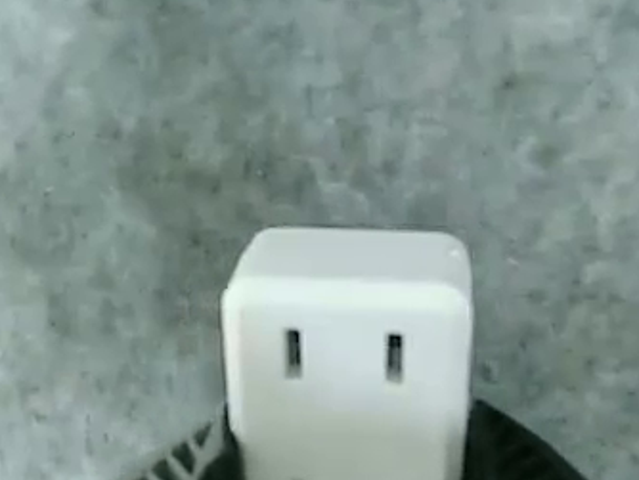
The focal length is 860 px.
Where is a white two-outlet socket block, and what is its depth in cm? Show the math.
Pixel: (349, 347)
Opposite edges: (232, 420), (465, 420)
Size in pixels = 465 − 232 = 233 px
True size ≈ 3.1 cm
Depth = focal length × true size / size in pixels = 860 × 3.1 / 233 = 11.4 cm
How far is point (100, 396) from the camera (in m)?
0.164
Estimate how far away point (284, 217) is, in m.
0.147
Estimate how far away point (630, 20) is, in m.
0.126
